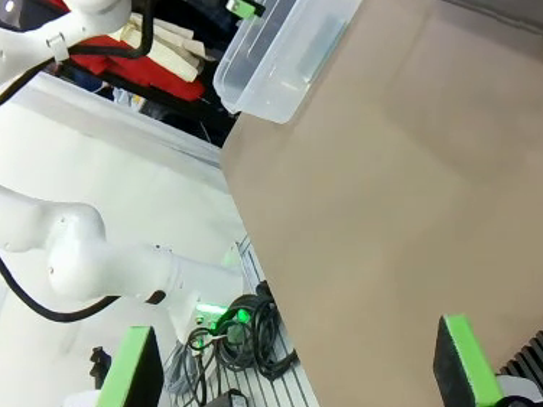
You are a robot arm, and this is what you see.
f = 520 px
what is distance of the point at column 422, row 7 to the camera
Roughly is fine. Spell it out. sixty-four centimetres
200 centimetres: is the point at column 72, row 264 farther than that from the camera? no
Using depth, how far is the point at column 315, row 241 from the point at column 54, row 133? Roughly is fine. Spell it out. one hundred fifty-six centimetres
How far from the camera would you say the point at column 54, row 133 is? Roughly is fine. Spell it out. one hundred ninety centimetres
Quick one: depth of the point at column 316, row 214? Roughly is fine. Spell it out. sixty-eight centimetres
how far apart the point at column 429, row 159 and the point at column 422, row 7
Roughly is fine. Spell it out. twenty-four centimetres
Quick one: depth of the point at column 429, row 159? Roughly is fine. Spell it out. fifty-three centimetres
